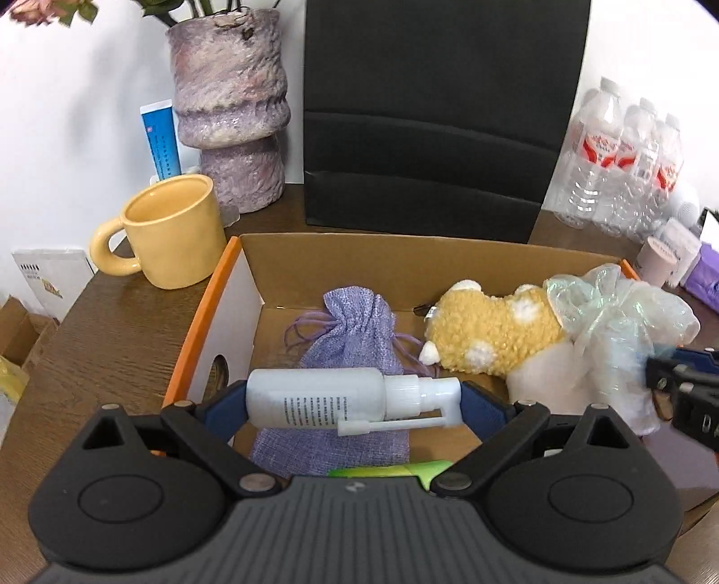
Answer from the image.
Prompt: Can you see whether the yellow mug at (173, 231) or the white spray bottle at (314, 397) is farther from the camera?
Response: The yellow mug.

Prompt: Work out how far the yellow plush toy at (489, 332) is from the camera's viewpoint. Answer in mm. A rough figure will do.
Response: 199 mm.

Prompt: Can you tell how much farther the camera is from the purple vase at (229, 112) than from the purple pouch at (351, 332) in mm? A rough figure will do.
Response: 64 mm.

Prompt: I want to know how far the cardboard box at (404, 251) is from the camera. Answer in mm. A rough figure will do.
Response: 232 mm.

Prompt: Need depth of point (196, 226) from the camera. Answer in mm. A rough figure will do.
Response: 260 mm.

